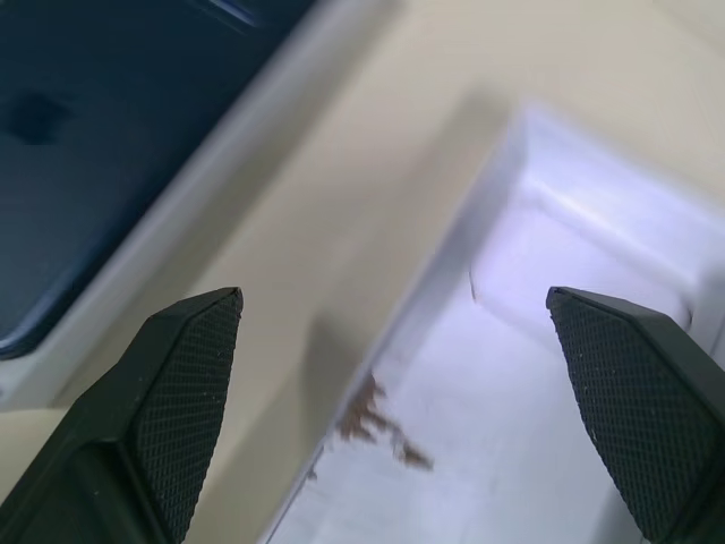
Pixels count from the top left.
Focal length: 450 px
Q: Can you tell how far the white tray near (588, 273) is from the camera? Give it in centimeters. Return JSON.
A: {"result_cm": 15.4}
Q: Please tell me the depth of point (511, 299) as seen from the camera. Give it in centimeters. Return JSON.
A: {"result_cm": 14.7}
Q: What's the distance from my viewpoint to point (333, 483)? Give it in centimeters. Return JSON.
A: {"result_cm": 12.3}
Q: Estimate depth: point (436, 184). Give it in centimeters. Return JSON.
A: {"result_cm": 15.5}
Q: Relative to the camera, is point (387, 451) nearer than point (181, 486)? Return JSON.
A: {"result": false}
Q: distance from camera to point (492, 423)? Give it in centimeters. Return JSON.
A: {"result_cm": 13.5}
